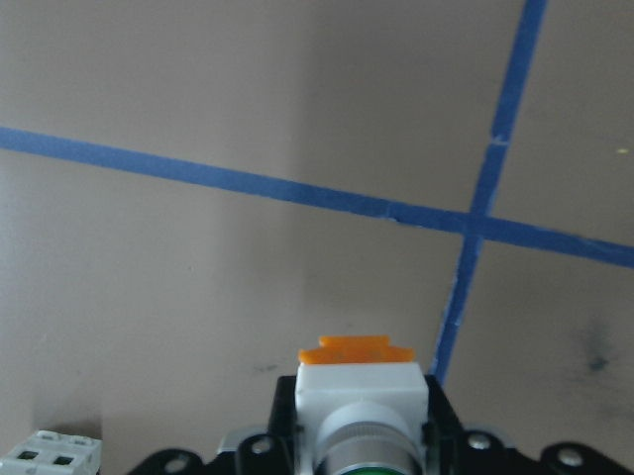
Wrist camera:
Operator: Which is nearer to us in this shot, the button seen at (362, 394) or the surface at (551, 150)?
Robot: The button seen at (362, 394).
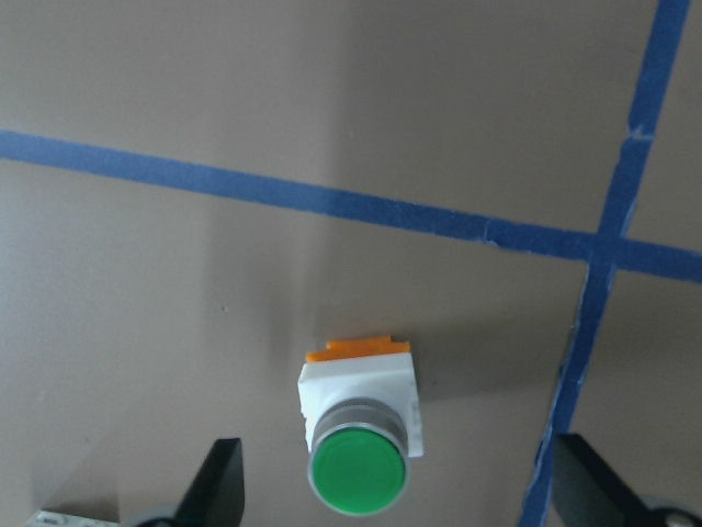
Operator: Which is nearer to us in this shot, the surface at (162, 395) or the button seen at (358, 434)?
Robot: The button seen at (358, 434).
